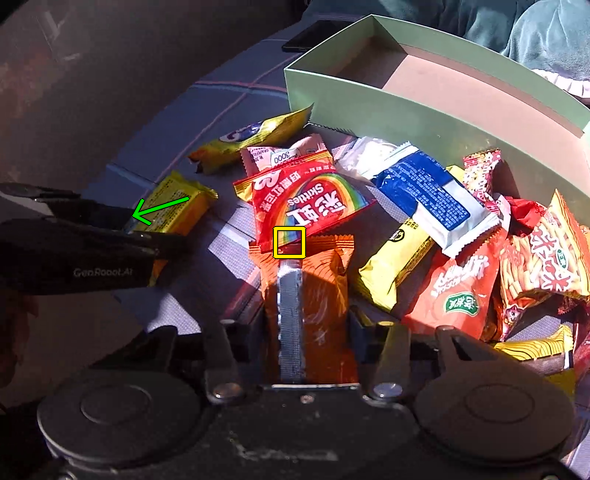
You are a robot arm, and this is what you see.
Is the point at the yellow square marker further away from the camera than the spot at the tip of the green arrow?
no
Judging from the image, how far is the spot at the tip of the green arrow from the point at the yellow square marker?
The straight-line distance between the spot at the tip of the green arrow and the point at the yellow square marker is 5.4 inches.
